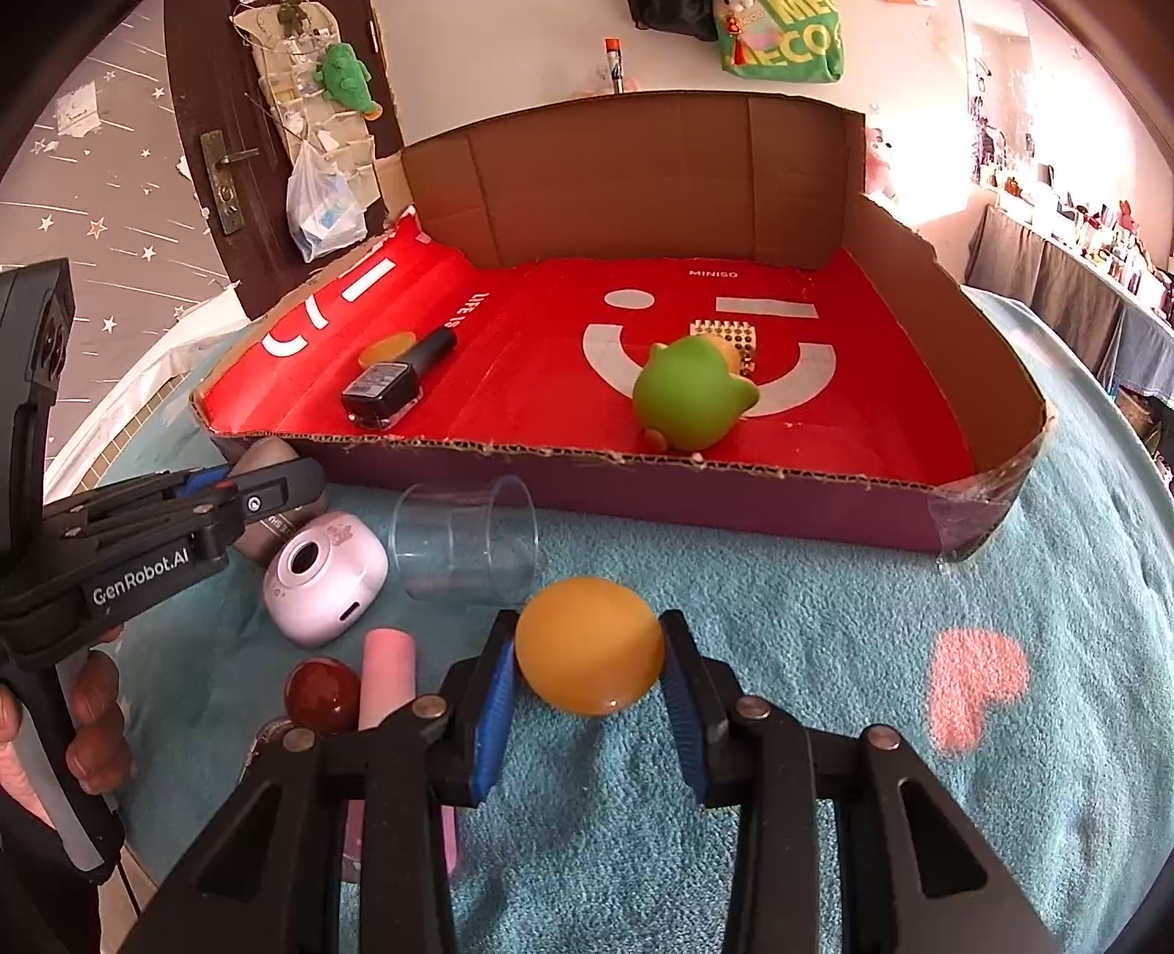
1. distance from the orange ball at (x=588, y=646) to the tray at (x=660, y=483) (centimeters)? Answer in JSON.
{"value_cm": 4.8}
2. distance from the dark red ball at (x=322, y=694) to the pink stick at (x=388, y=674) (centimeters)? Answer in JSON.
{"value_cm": 2.2}
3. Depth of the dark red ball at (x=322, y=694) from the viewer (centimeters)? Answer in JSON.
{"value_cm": 10.6}
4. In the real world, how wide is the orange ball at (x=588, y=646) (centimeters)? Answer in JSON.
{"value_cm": 3.7}
